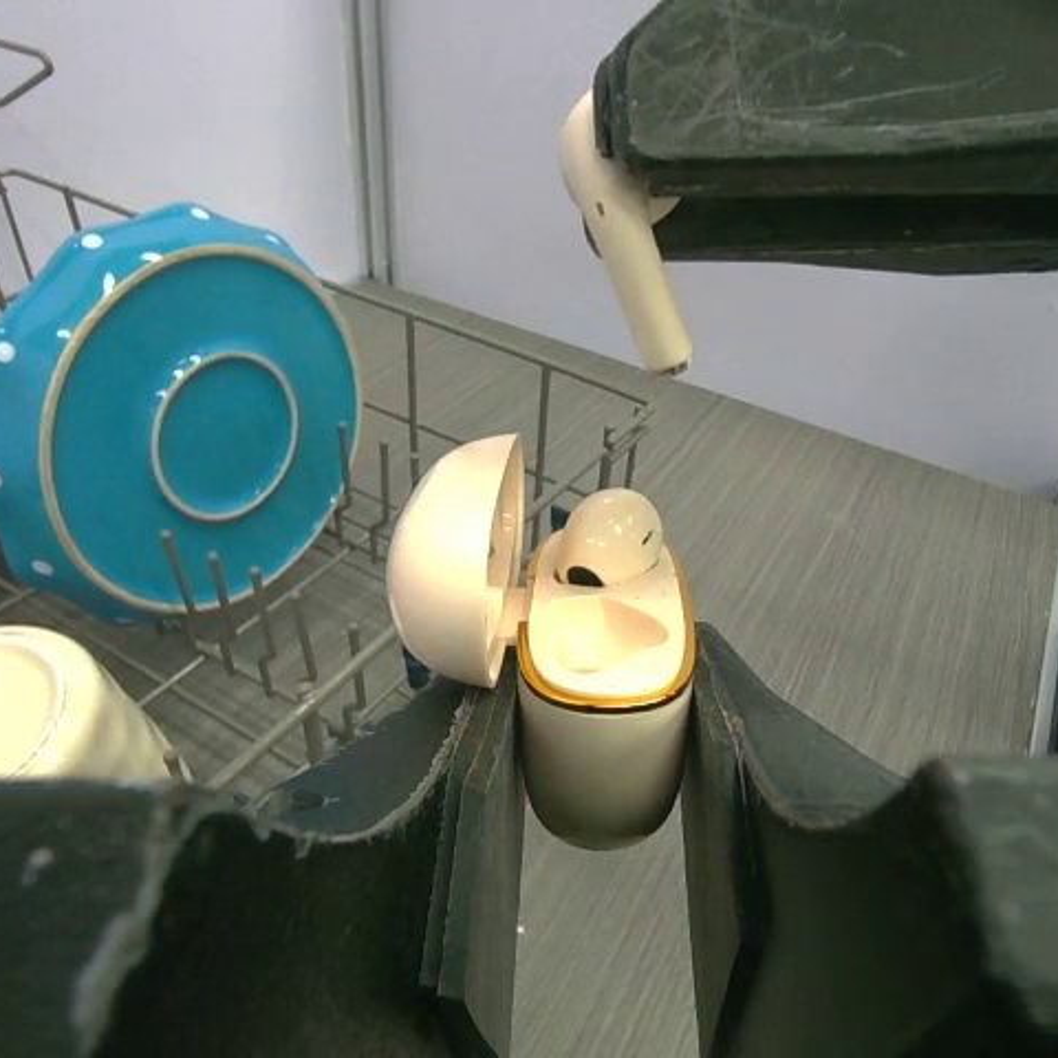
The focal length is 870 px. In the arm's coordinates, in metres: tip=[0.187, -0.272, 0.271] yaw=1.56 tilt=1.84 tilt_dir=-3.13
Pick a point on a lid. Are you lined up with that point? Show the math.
Lid: pixel (457, 541)
Where the gripper would land if lowered vertically: (604, 640)
Offset right in the image ≈ -0.020 m
Offset up in the image ≈ -0.033 m, ignoring height (the point only appears above the landing spot because of the viewpoint)
Image right, in the arm's axes = (cos(yaw), sin(yaw)) = (cos(1.56), sin(1.56)) = (0.011, 1.000)
Image up, in the arm's axes = (-sin(yaw), cos(yaw)) = (-1.000, 0.011)
Move = offset right × image right + offset up × image up = -0.020 × (0.011, 1.000) + (-0.033) × (-1.000, 0.011) = (0.033, -0.020) m
New position = tip + move = (0.187, -0.272) + (0.033, -0.020) = (0.220, -0.292) m
Length of the move = √(0.033² + (-0.020)²) = 0.039 m
Lined up (within 0.02 m)? 0.039 ≥ 0.02, so no
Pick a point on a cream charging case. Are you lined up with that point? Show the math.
Cream charging case: pixel (605, 651)
Where the gripper would land if lowered vertically: (604, 640)
Offset right in the image ≈ -0.002 m
Offset up in the image ≈ -0.034 m
Image right, in the arm's axes = (cos(yaw), sin(yaw)) = (cos(1.56), sin(1.56)) = (0.011, 1.000)
Image up, in the arm's axes = (-sin(yaw), cos(yaw)) = (-1.000, 0.011)
Move = offset right × image right + offset up × image up = -0.002 × (0.011, 1.000) + (-0.034) × (-1.000, 0.011) = (0.034, -0.002) m
New position = tip + move = (0.187, -0.272) + (0.034, -0.002) = (0.221, -0.274) m
Length of the move = √(0.034² + (-0.002)²) = 0.034 m
Lined up (within 0.02 m)? 0.034 ≥ 0.02, so no
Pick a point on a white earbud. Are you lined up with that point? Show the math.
White earbud: pixel (618, 210)
Where the gripper would land if lowered vertically: (604, 640)
Offset right in the image ≈ -0.004 m
Offset up in the image ≈ -0.021 m, ignoring height (the point only appears above the landing spot because of the viewpoint)
Image right, in the arm's axes = (cos(yaw), sin(yaw)) = (cos(1.56), sin(1.56)) = (0.011, 1.000)
Image up, in the arm's axes = (-sin(yaw), cos(yaw)) = (-1.000, 0.011)
Move = offset right × image right + offset up × image up = -0.004 × (0.011, 1.000) + (-0.021) × (-1.000, 0.011) = (0.021, -0.004) m
New position = tip + move = (0.187, -0.272) + (0.021, -0.004) = (0.208, -0.276) m
Length of the move = √(0.021² + (-0.004)²) = 0.021 m
Lined up (within 0.02 m)? 0.021 ≥ 0.02, so no
